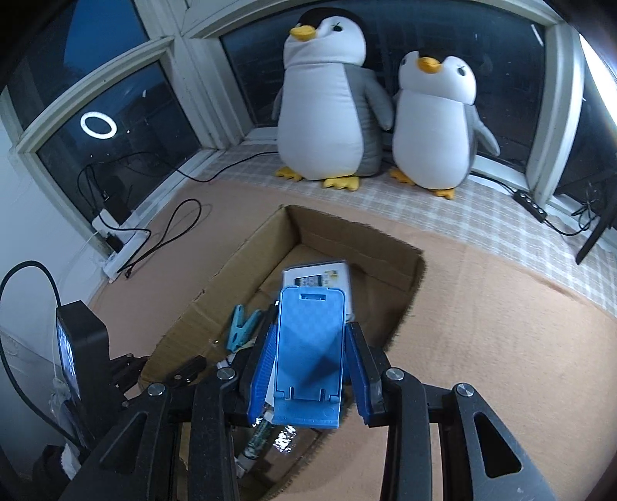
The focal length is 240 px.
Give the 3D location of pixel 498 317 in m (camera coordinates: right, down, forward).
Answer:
(0.202, 0.054, 0.193)

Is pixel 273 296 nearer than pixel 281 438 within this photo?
No

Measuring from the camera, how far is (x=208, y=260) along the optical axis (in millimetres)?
331

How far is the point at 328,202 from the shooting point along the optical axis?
0.345 metres

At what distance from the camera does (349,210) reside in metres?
0.325

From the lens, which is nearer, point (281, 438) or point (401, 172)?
point (281, 438)

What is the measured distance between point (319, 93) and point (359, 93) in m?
0.056

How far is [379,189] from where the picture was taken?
1.116ft

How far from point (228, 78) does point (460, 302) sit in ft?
2.111

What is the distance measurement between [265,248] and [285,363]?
0.173 meters

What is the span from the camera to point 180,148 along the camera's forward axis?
0.506 meters

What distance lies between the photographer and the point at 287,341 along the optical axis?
0.370ft

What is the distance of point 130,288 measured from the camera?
1.136ft

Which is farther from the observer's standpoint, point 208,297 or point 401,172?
point 401,172

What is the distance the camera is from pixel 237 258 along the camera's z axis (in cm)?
23.9

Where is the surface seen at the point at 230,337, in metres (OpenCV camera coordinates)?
(-0.084, 0.074, 0.237)

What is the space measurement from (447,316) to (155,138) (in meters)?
0.679

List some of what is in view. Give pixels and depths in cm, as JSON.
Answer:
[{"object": "box", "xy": [238, 266], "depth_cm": 24.5}, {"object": "blue folding phone stand", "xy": [310, 355], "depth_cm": 11.0}]
